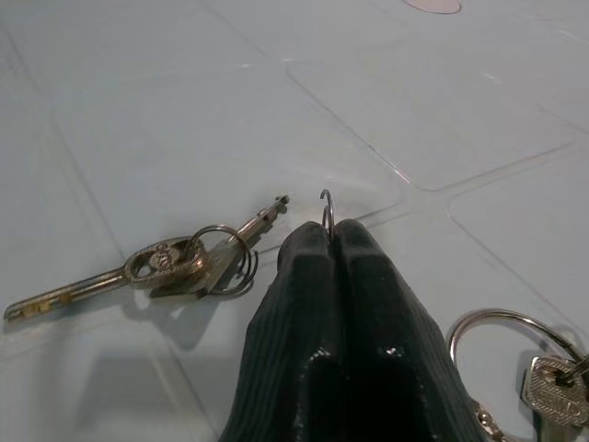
<question>distance from camera to the silvery key at pixel (x=552, y=396)? Round it. Tell me briefly.</question>
<answer>That's 10 cm.</answer>
<question>distance from camera to the surface at (x=378, y=284)? Round it. Tell me briefly.</question>
<answer>That's 7 cm.</answer>
<question>distance from camera to the surface at (x=401, y=198)? Round it. Tell me briefly.</question>
<answer>That's 15 cm.</answer>
<question>distance from camera to the surface at (x=434, y=279)? Round it. Tell me briefly.</question>
<answer>That's 13 cm.</answer>
<question>distance from camera to the surface at (x=474, y=309)? Round it. Tell me briefly.</question>
<answer>That's 12 cm.</answer>
<question>distance from camera to the surface at (x=105, y=98)? Round it. Tell me briefly.</question>
<answer>That's 17 cm.</answer>
